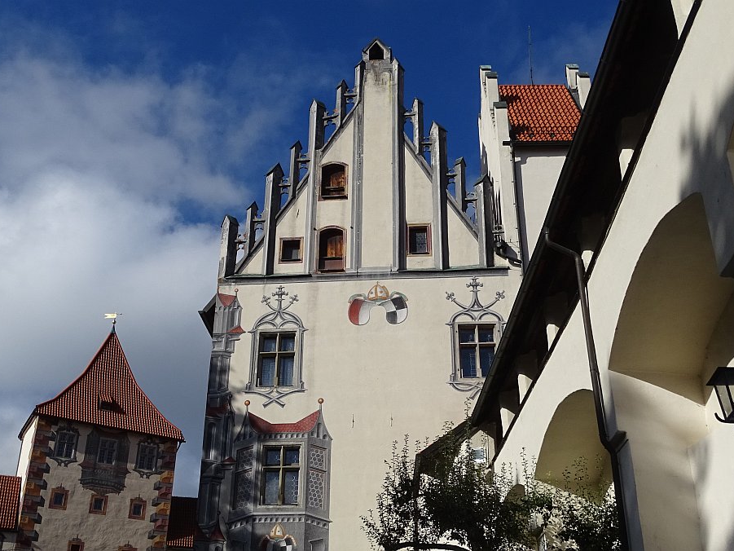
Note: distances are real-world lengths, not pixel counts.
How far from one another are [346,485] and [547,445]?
7179 millimetres

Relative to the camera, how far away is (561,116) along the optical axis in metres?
20.5

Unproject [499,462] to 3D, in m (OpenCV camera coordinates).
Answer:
(2.12, 2.99, 14.70)

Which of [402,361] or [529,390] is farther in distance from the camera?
[402,361]

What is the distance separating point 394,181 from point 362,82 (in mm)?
3142

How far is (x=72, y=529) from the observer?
70.6 ft

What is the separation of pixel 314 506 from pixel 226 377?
3.32 meters

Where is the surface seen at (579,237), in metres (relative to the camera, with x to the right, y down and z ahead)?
(2.35, -0.42, 10.18)

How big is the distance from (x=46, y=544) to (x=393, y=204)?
38.1 feet

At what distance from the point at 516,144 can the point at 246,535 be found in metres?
9.61

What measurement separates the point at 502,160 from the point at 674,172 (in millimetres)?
12603

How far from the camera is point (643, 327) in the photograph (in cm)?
823

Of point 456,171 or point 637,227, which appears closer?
point 637,227

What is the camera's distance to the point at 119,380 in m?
24.9

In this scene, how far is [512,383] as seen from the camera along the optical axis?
14.1m

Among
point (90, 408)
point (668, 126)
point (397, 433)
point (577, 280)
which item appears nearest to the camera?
point (668, 126)

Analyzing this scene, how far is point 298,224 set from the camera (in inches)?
814

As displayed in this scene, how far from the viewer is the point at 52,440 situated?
22219mm

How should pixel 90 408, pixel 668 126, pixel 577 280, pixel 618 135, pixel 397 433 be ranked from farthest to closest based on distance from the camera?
1. pixel 90 408
2. pixel 397 433
3. pixel 577 280
4. pixel 618 135
5. pixel 668 126

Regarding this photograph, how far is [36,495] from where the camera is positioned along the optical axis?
21587 millimetres

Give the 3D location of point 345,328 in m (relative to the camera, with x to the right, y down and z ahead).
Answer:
(-0.46, 1.12, 19.21)

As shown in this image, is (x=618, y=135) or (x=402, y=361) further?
(x=402, y=361)

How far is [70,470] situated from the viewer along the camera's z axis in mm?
22111
